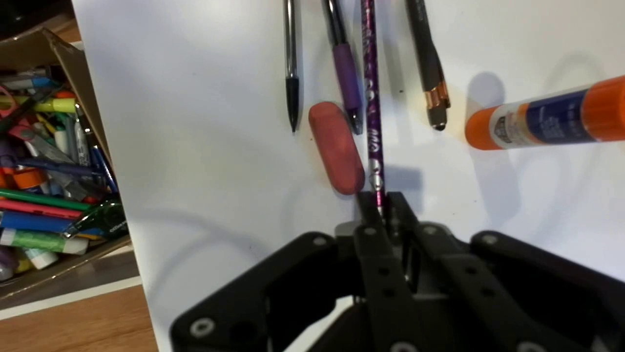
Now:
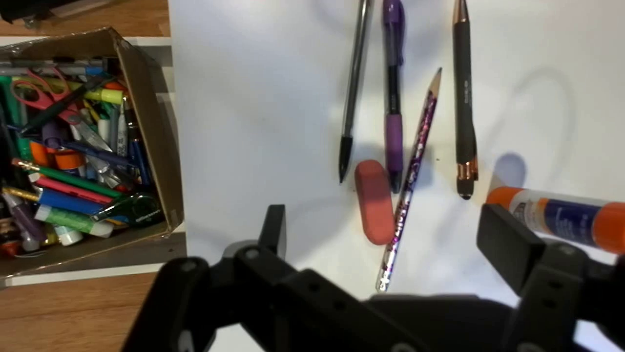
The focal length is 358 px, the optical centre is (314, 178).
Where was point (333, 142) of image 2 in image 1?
[277, 88]
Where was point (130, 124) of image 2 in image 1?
[87, 130]
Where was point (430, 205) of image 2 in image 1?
[402, 143]
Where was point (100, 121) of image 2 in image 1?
[57, 133]
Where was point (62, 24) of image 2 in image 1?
hidden
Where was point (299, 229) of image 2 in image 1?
[255, 192]
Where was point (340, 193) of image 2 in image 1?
[295, 144]
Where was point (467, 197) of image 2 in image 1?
[440, 127]
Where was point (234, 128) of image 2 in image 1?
[160, 88]
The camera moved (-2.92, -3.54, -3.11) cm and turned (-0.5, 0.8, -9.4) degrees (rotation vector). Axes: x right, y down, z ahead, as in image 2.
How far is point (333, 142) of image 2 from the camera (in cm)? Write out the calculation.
In image 1: (277, 88)
Lens distortion: small
Corrected for the turn = (277, 88) rotated by (0.5, -0.8, 9.4) degrees = (287, 79)
Disparity in y = 79 - 142 = -63 px
Pixels from centre = 79 - 178 = -99 px
Depth = (focal length · move down - pixels from centre · move ahead) / disparity = (358 · (-3.54) - (-99) · (-3.11)) / (-63) = (-1267.32 - 307.89) / (-63) = -1575.21 / (-63) = 25.0 cm
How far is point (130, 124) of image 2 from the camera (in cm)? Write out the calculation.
In image 1: (87, 130)
Lens distortion: small
Corrected for the turn = (87, 130) rotated by (0.5, -0.8, 9.4) degrees = (91, 89)
Disparity in x = 91 - 130 = -39 px
Pixels from centre = 91 - 314 = -223 px
Depth = (focal length · move right - pixels from centre · move ahead) / disparity = (358 · (-2.92) - (-223) · (-3.11)) / (-39) = (-1045.36 - 693.53) / (-39) = -1738.89 / (-39) = 44.6 cm
